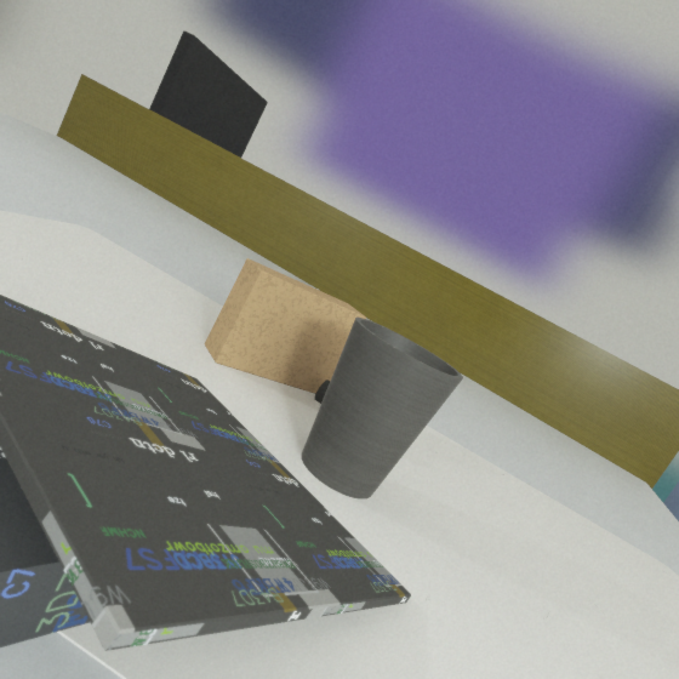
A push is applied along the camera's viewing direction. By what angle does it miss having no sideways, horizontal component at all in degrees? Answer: 80
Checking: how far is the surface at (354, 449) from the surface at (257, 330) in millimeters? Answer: 136
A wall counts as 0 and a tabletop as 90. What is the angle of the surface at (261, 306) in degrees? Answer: 0
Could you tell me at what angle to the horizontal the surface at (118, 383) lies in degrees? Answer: 13
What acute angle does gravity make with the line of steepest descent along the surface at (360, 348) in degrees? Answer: 7
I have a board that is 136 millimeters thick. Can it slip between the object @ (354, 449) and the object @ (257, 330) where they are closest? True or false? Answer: false
